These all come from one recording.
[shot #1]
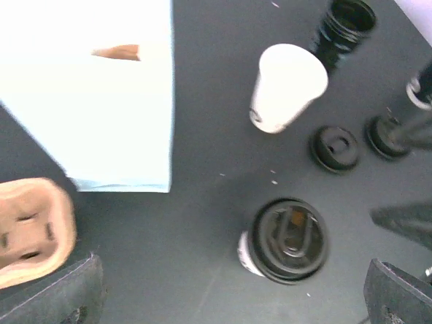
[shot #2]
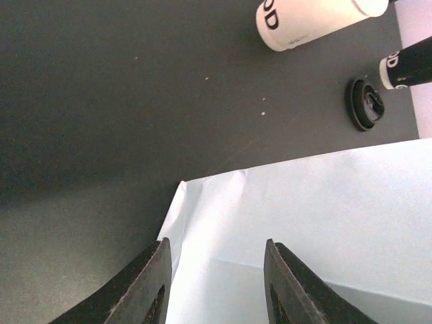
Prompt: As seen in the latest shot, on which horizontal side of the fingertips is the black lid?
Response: right

